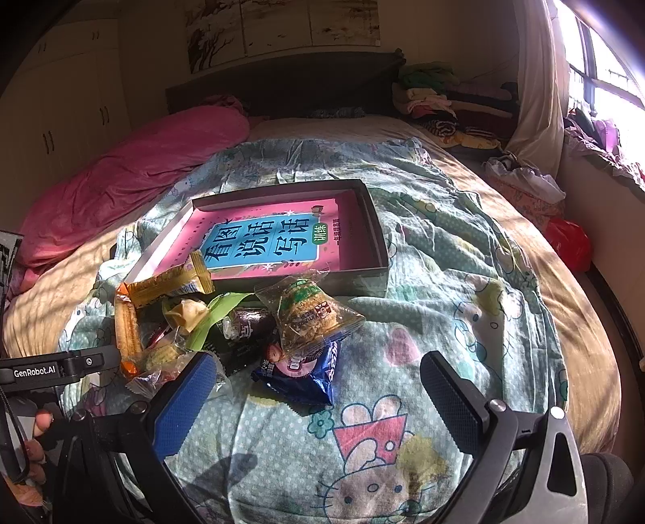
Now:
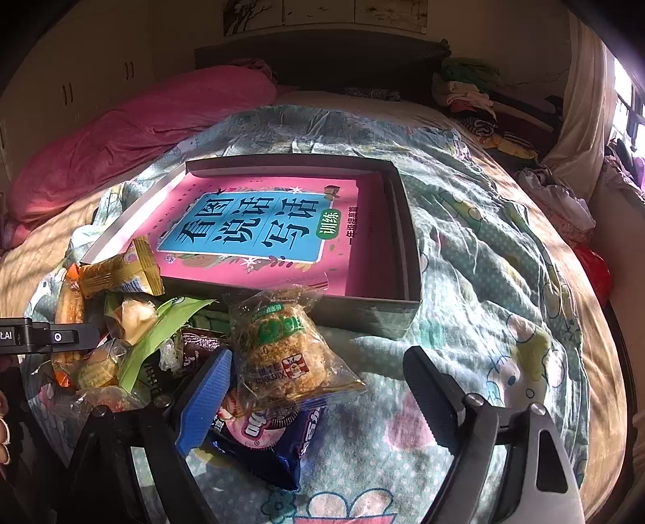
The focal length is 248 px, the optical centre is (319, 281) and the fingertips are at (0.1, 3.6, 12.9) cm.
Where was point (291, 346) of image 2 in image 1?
[317, 300]
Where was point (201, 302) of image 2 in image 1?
[243, 293]
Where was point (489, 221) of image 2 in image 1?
[442, 211]
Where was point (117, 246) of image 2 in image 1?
[149, 271]
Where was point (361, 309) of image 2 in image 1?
[352, 278]
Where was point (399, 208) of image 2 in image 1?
[370, 214]
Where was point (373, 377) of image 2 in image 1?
[368, 323]
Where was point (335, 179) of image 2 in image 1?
[318, 200]
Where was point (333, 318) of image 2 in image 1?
[335, 288]
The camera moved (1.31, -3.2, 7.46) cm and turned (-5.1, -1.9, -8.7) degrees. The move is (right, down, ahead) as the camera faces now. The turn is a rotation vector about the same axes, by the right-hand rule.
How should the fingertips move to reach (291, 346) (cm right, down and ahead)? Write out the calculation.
Match in image 1: (317, 300)
Lens distortion: small
Without the rotation = (317, 300) rotated by (5.1, 1.9, 8.7) degrees = (324, 278)
Shift in y = 278 - 346 = -68 px
Pixels from centre = 278 - 281 = -3 px
Depth = (focal length * move down - pixels from centre * move ahead) / shift = (248 * (-3.2) - (-3) * 7.46) / (-68) = (-793.6 - (-22.38)) / (-68) = -771.22 / (-68) = 11.3 cm
Right of the camera = (x - centre x) * depth / focal length = (291 - 319) * 11.3 / 248 = -1.3 cm
Down from the camera = (y - centre y) * depth / focal length = (346 - 281) * 11.3 / 248 = 3.0 cm
From the fingertips = (right, down, depth) - fingertips = (-1.3, 3.0, 11.3) - (0.1, 3.6, 12.9) = (-1.4, -0.6, -1.6) cm
Between the fingers? yes
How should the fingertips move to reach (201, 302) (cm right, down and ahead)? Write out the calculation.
Match in image 1: (243, 293)
Lens distortion: too large to triangulate
Estimated depth: about 13.5 cm
Right of the camera: about -7.0 cm
Down from the camera: about 1.2 cm
From the fingertips = (right, down, depth) - fingertips = (-7.0, 1.2, 13.5) - (0.1, 3.6, 12.9) = (-7.1, -2.4, 0.6) cm
Between the fingers? no
